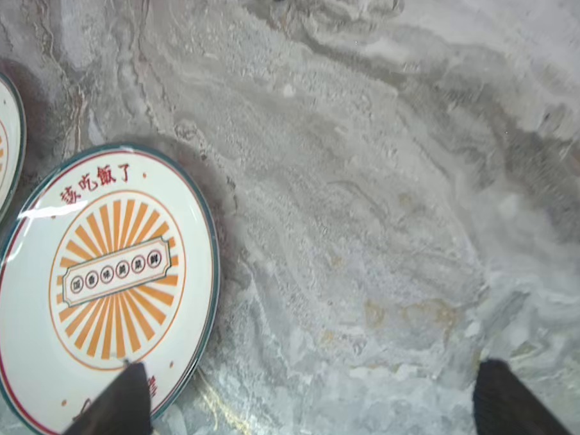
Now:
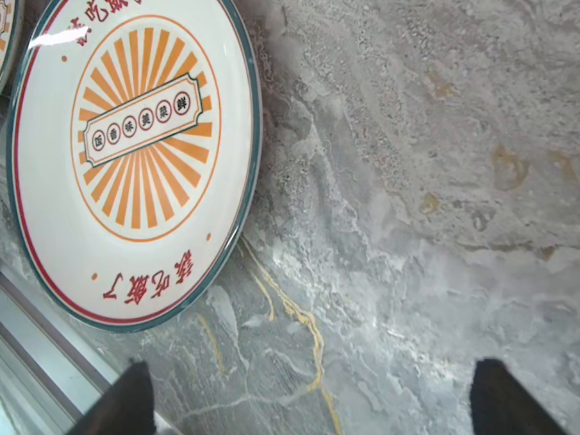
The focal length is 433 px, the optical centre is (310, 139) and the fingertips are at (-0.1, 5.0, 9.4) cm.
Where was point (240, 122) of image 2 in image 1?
[202, 275]
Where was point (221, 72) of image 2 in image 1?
[188, 238]
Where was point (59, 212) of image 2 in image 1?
[34, 345]
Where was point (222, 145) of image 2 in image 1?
[186, 292]
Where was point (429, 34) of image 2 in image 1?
[328, 225]
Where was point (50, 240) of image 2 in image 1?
[23, 371]
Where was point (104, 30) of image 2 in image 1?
[92, 197]
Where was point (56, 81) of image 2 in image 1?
[42, 233]
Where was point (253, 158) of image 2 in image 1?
[212, 301]
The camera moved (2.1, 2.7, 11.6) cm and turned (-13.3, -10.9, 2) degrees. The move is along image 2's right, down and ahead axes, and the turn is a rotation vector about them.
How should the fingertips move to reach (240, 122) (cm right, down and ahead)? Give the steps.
Match in image 1: (202, 275)
Lens distortion: small
With the camera's turn undone = (202, 275) rotated by (13.3, 10.9, -2) degrees = (292, 170)
Shift in x = 292 - 240 = 52 px
Pixels from centre = 292 - 310 = -18 px
Depth = (focal length · move right - pixels from centre · move ahead) / shift = (433 · 2.1 - (-18) · 11.6) / 52 = (909.3 - (-208.8)) / 52 = 1118.1 / 52 = 21.5 cm
Right of the camera = (x - centre x) · depth / focal length = (240 - 310) · 21.5 / 433 = -3.5 cm
Down from the camera = (y - centre y) · depth / focal length = (122 - 139) · 21.5 / 433 = -0.8 cm
From the fingertips = (right, down, depth) - fingertips = (-3.5, -0.8, 21.5) - (-0.1, 5.0, 9.4) = (-3.4, -5.8, 12.1) cm
Between the fingers? no
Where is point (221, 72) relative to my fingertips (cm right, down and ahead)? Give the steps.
Match in image 1: (188, 238)
Lens distortion: small, but non-square pixels can throw off triangulation
Depth ≈ 22.8 cm
Right of the camera ≈ -4.7 cm
Down from the camera ≈ -3.3 cm
From the fingertips = (right, down, depth) - fingertips = (-4.7, -3.3, 22.8) - (-0.1, 5.0, 9.4) = (-4.6, -8.3, 13.4) cm
Between the fingers? no
